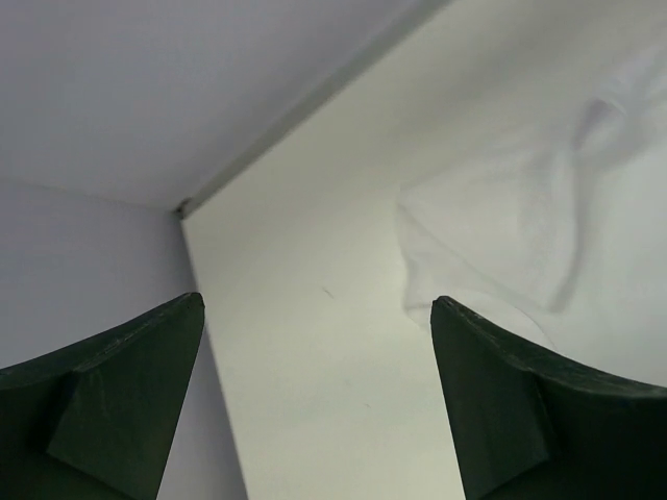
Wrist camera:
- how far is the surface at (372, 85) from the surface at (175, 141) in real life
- That's roughly 234 millimeters.
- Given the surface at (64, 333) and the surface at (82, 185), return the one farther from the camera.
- The farther one is the surface at (82, 185).
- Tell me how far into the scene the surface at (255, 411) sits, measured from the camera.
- The surface at (255, 411) sits about 461 millimeters away.
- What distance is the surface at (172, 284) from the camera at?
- I'd say 555 millimeters.
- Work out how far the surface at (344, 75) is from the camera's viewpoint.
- Maybe 433 millimeters.
